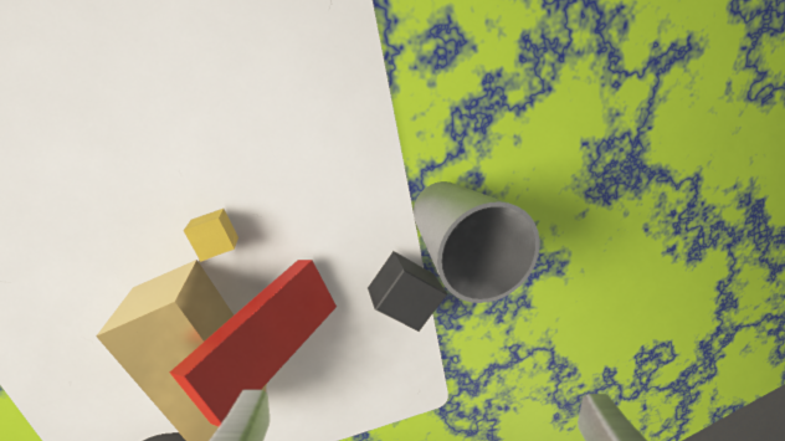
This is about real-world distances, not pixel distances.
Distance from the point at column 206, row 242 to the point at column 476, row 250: 21.0 centimetres
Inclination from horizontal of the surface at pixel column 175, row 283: 90°
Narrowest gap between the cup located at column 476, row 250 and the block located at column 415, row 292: 2.4 centimetres
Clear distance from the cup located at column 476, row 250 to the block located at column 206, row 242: 14.5 centimetres
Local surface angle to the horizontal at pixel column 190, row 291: 90°
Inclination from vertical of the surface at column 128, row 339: 90°
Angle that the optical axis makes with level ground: 68°
